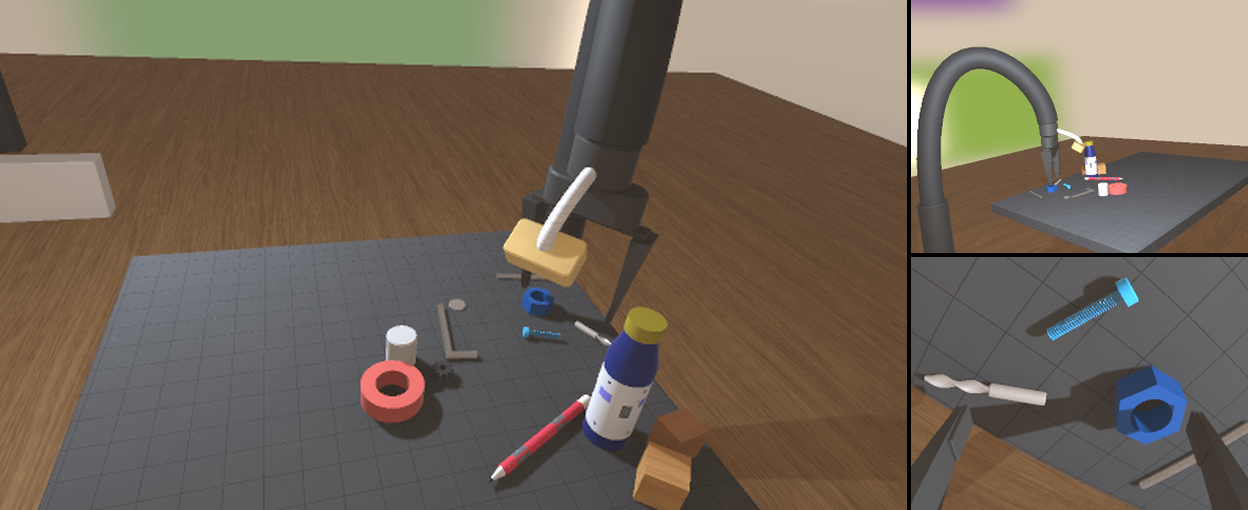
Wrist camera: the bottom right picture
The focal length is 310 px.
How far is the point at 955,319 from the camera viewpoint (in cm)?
13.5

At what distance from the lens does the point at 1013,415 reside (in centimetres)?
16.6

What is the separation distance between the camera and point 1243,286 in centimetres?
12.2

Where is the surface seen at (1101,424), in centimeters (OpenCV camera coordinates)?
(1.2, 2.2, 16.8)

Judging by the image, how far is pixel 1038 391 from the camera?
15.3cm

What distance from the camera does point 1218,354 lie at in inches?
5.60

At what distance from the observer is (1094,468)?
0.188 m

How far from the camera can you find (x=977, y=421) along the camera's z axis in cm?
16.9

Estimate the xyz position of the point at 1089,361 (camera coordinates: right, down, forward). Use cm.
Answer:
(0.5, -1.1, 14.6)

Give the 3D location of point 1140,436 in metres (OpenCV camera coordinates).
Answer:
(0.030, 0.026, 0.150)

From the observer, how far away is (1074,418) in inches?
6.52

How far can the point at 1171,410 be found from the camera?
142 millimetres
